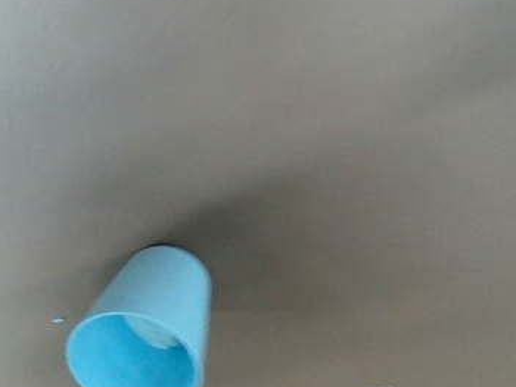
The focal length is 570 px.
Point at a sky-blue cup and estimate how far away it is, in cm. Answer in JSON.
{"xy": [137, 348], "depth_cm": 35.9}
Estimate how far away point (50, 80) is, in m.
0.329
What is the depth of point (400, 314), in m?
0.370
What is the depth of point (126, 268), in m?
0.356
